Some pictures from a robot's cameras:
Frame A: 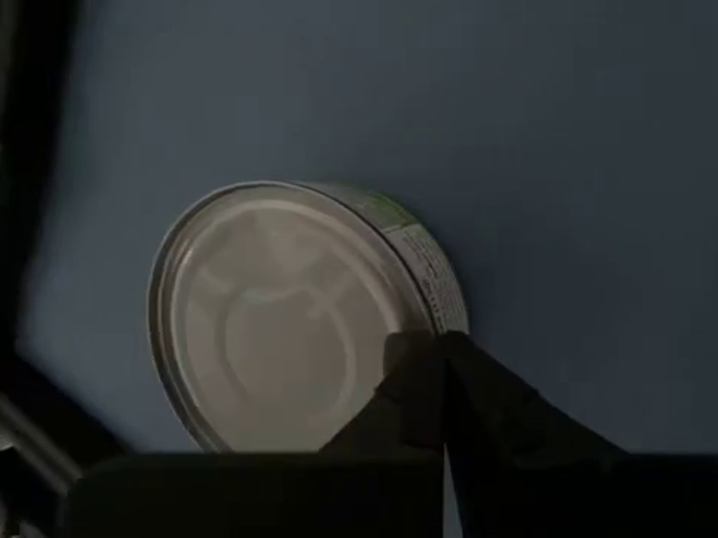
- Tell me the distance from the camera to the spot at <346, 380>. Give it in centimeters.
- Roughly 12.1 cm.
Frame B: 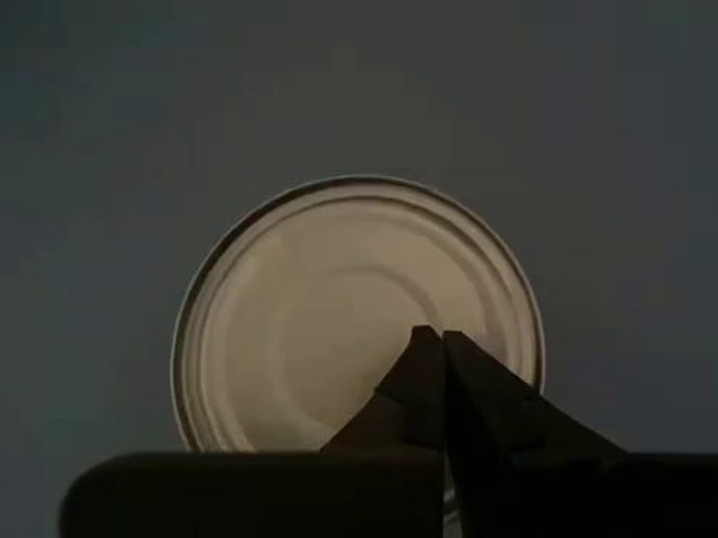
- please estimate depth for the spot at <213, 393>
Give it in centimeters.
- Roughly 12.8 cm.
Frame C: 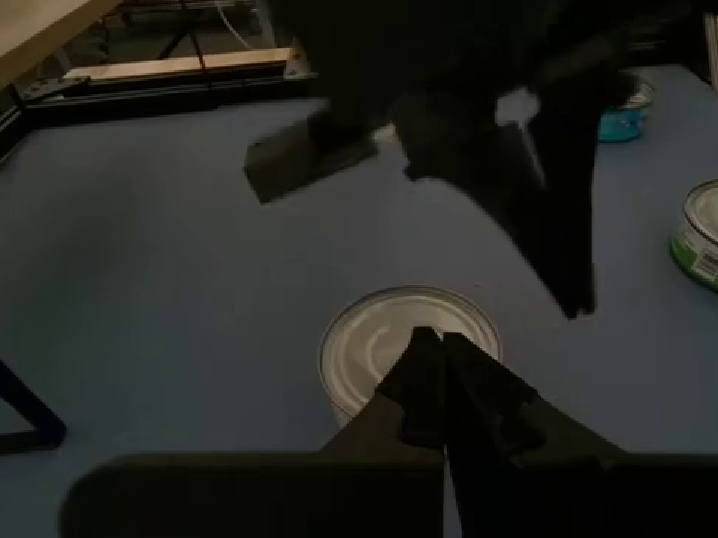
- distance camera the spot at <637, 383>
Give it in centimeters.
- Roughly 23.2 cm.
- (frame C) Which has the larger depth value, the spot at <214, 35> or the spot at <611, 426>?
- The spot at <214, 35>.
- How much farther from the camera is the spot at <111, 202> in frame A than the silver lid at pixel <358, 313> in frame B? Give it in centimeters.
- 5.8 cm.
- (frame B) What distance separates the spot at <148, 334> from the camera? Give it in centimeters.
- Roughly 16.1 cm.
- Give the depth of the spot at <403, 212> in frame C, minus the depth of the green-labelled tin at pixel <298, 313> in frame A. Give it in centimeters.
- 24.2 cm.
